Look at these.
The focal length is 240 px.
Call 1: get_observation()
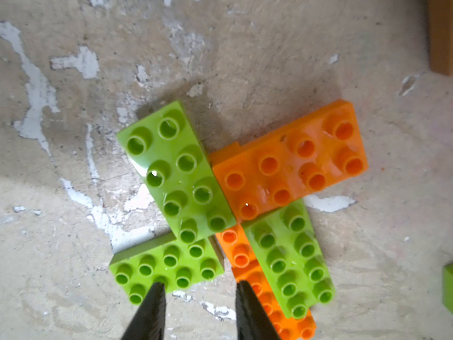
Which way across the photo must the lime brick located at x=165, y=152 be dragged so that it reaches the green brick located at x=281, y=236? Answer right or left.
right

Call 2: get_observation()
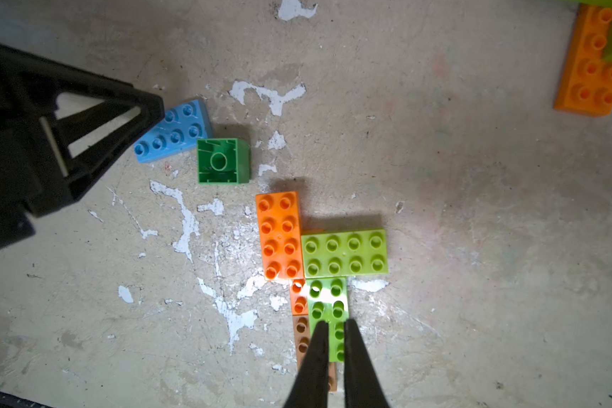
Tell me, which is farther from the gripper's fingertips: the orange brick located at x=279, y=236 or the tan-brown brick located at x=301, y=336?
the tan-brown brick

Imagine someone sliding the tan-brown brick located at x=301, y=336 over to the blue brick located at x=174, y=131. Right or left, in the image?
left

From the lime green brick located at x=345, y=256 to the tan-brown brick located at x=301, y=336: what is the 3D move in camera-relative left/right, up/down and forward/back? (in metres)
left 0.036 m, then down 0.066 m, then forward 0.019 m

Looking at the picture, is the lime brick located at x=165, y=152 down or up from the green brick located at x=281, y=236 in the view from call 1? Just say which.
up

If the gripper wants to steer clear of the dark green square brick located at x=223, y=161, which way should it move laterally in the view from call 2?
right

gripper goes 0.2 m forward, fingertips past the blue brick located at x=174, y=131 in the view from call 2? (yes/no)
yes

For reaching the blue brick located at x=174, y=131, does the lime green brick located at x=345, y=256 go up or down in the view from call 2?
up

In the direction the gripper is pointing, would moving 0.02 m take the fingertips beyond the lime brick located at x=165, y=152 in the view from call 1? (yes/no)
no

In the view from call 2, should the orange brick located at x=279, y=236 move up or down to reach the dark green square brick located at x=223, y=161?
up

